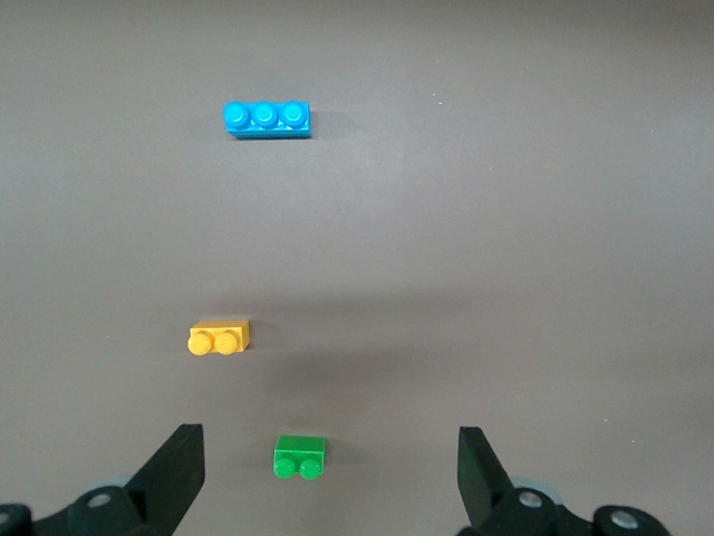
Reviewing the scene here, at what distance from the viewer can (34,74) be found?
0.507 m

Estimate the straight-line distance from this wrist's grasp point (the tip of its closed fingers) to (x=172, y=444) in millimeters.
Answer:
58

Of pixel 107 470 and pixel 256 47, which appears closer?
pixel 256 47

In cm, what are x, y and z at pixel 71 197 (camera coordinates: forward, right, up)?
(53.0, -35.7, 9.4)

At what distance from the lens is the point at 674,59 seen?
0.534m

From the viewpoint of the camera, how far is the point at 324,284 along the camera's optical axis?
55.8 cm

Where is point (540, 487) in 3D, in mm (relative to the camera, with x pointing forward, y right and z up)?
(605, 254, -302)

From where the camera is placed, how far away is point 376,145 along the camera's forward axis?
535 millimetres

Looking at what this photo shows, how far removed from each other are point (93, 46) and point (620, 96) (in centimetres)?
64.4

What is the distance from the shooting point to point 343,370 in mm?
576

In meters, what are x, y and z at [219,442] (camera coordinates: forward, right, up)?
(0.584, -0.192, -0.231)

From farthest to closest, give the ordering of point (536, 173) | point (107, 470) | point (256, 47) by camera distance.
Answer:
point (107, 470), point (536, 173), point (256, 47)

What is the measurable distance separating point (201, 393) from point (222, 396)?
0.093ft

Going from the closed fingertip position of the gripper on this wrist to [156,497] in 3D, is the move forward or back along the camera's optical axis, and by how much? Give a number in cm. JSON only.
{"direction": "back", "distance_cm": 4.4}

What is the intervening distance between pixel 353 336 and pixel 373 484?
0.215 m

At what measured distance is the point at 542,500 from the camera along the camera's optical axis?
101 millimetres

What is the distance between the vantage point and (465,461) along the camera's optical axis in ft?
0.512

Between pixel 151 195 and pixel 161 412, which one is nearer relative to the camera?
pixel 151 195

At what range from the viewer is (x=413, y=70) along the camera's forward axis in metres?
0.524

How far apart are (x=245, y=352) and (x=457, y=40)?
1.550ft

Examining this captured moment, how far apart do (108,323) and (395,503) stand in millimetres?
459

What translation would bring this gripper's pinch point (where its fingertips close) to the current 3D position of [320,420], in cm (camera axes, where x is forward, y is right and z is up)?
(42.1, -4.4, -13.8)

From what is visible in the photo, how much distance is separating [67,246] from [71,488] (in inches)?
13.06

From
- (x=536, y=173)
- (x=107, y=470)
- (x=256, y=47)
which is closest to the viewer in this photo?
(x=256, y=47)

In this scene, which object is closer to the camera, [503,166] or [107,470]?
[503,166]

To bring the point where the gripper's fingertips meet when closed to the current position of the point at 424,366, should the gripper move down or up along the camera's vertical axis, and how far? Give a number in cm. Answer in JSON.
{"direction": "down", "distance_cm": 6.4}

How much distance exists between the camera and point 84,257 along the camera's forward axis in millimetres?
541
